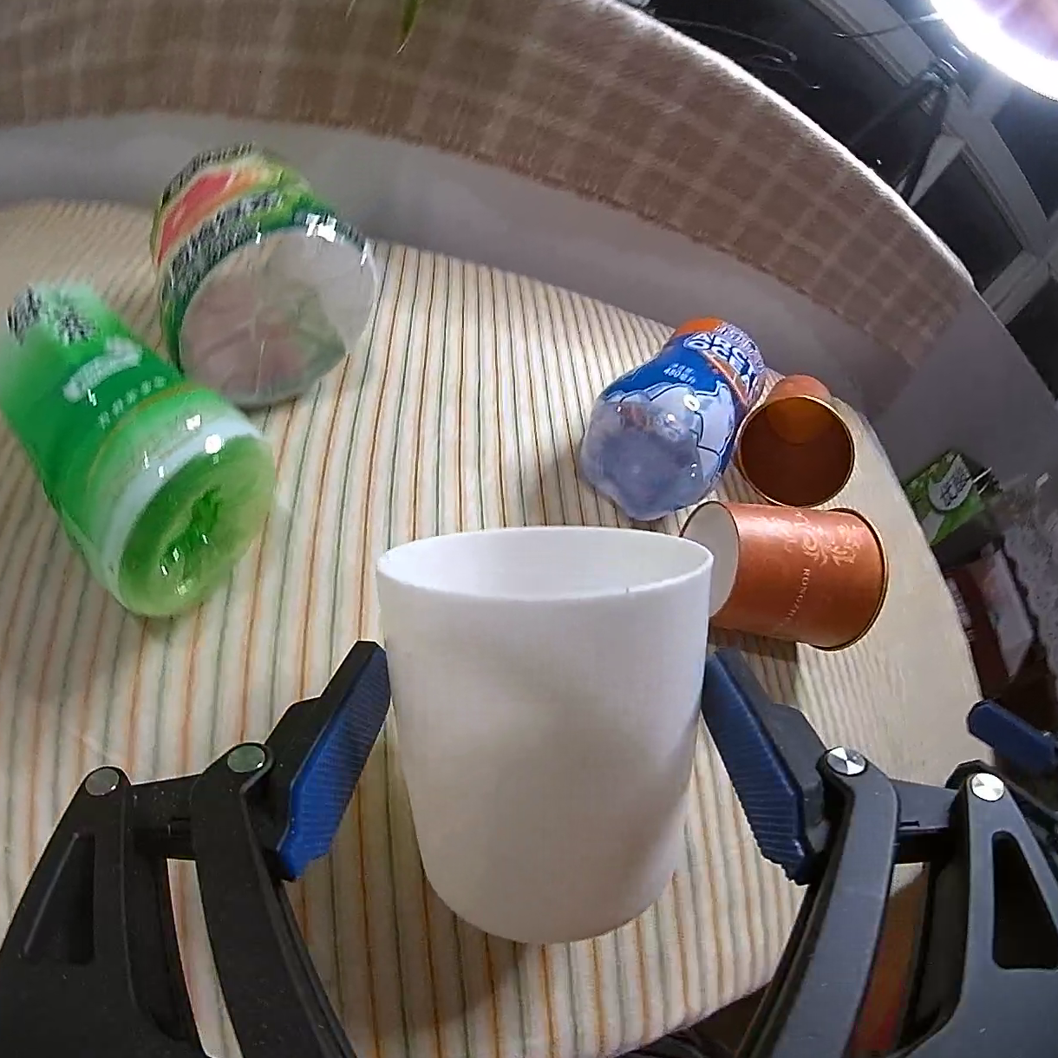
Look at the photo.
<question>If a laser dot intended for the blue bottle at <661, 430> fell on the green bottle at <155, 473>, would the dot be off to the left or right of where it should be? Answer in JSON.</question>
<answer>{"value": "left"}</answer>
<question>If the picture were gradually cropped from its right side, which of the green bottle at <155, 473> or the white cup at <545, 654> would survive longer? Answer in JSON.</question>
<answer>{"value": "the green bottle"}</answer>
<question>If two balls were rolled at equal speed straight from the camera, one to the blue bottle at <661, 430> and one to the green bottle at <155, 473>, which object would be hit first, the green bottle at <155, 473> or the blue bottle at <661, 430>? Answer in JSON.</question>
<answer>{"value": "the green bottle"}</answer>
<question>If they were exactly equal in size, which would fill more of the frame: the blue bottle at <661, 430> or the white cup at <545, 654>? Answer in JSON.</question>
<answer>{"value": "the white cup"}</answer>
